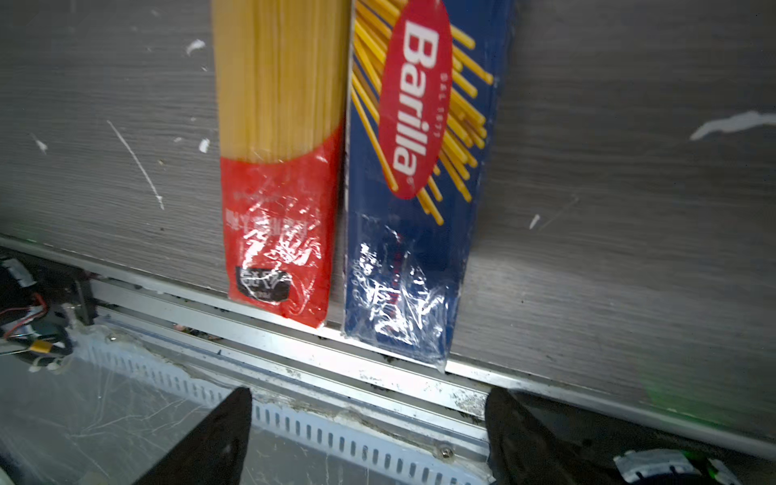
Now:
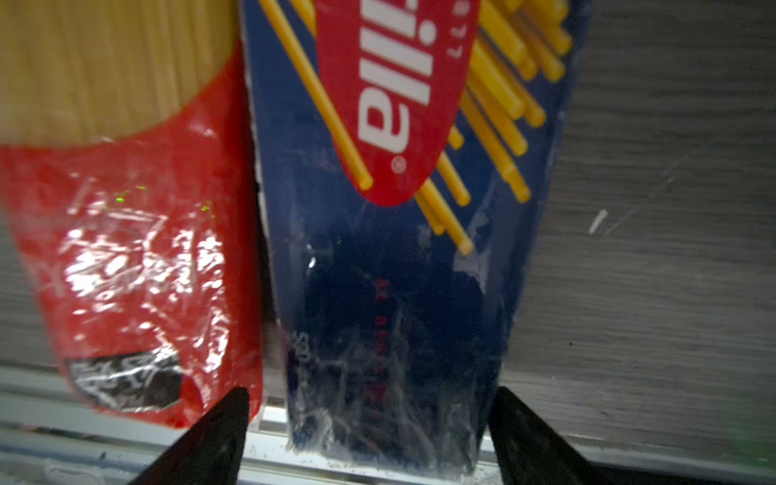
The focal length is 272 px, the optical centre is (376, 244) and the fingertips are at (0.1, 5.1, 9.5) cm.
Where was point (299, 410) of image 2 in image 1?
[351, 306]
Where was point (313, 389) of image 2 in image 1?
[360, 293]
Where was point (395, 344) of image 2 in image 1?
[407, 272]
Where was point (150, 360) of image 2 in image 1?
[279, 275]
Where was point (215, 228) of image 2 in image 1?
[319, 207]
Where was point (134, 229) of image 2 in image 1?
[283, 204]
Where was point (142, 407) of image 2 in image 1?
[268, 300]
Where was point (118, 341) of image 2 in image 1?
[263, 261]
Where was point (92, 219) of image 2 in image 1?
[267, 197]
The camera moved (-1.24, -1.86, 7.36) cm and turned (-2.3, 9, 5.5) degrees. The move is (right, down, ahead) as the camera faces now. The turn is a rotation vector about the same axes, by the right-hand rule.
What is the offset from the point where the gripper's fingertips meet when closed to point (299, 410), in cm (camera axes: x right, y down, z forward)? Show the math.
Same point in image 1: (351, 306)
Lens distortion: small
Corrected for the turn = (351, 306) rotated by (2.3, -9, -5.5) degrees = (313, 300)
Parallax in y = 300 - 410 = -110 px
Pixels from centre = 300 - 244 = 56 px
Depth = (focal length · move down - pixels from centre · move ahead) / parallax = (272 · (-1.86) - 56 · 7.36) / (-110) = (-505.92 - 412.16) / (-110) = -918.08 / (-110) = 8.3 cm
Right of the camera ≈ -2.4 cm
Down from the camera ≈ 4.8 cm
From the fingertips = (right, down, depth) - fingertips = (-2.4, 4.8, 8.3) - (0.1, 5.1, 9.5) = (-2.5, -0.3, -1.2) cm
Is that point where the fingertips would close? maybe
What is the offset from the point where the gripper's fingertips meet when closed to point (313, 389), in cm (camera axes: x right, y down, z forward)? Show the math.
Same point in image 1: (360, 293)
Lens distortion: small
Corrected for the turn = (360, 293) rotated by (2.3, -9, -5.5) degrees = (321, 286)
Parallax in y = 286 - 389 = -103 px
Pixels from centre = 286 - 244 = 42 px
Depth = (focal length · move down - pixels from centre · move ahead) / parallax = (272 · (-1.86) - 42 · 7.36) / (-103) = (-505.92 - 309.12) / (-103) = -815.04 / (-103) = 7.9 cm
Right of the camera ≈ -1.8 cm
Down from the camera ≈ 3.9 cm
From the fingertips = (right, down, depth) - fingertips = (-1.8, 3.9, 7.9) - (0.1, 5.1, 9.5) = (-1.9, -1.2, -1.6) cm
Is that point where the fingertips would close? maybe
